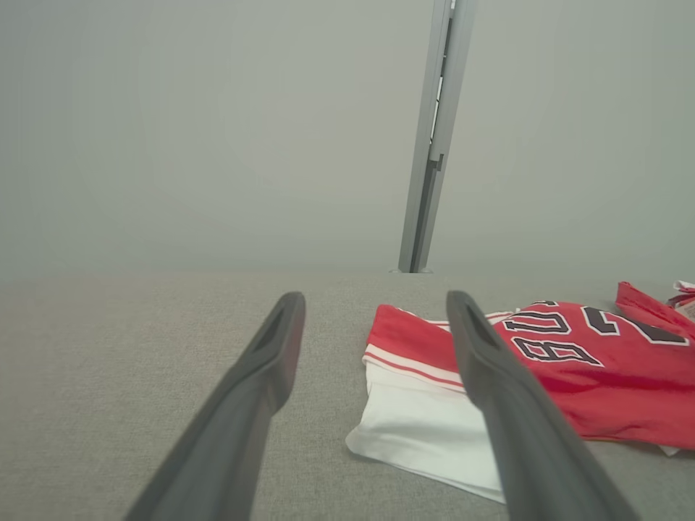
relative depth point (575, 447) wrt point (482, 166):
-682 mm
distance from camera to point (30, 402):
256 mm
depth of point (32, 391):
266 mm
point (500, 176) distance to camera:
744 mm
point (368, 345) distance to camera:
300 mm
